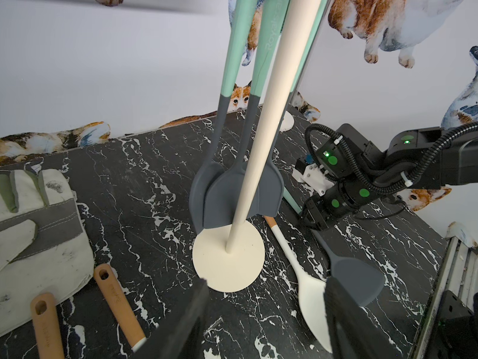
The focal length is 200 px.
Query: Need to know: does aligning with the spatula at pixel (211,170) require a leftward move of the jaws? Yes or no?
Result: Yes.
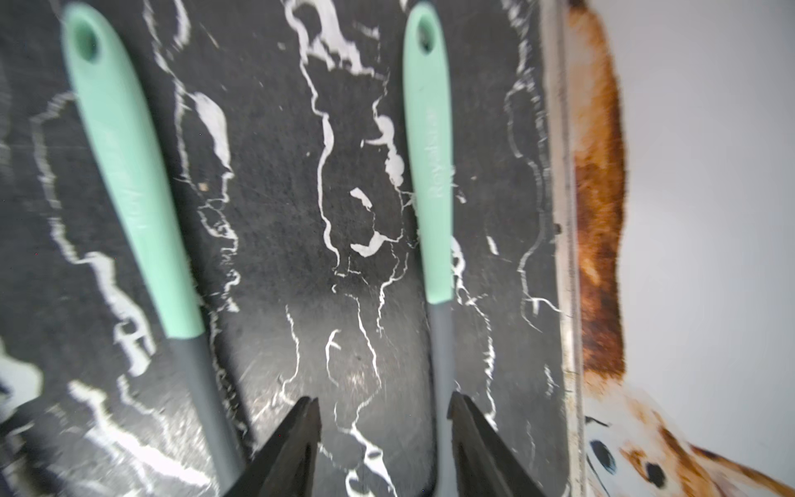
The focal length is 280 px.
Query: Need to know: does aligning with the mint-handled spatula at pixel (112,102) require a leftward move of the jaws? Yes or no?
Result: Yes.
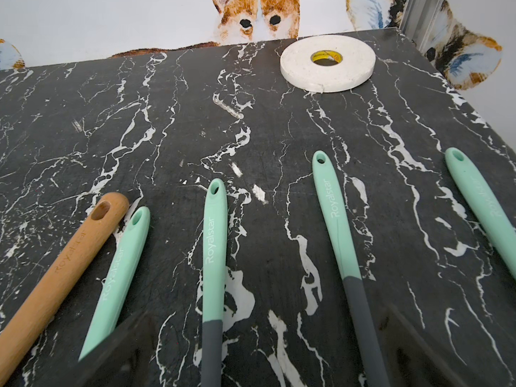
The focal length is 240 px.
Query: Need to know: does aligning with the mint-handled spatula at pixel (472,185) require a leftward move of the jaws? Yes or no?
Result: No.
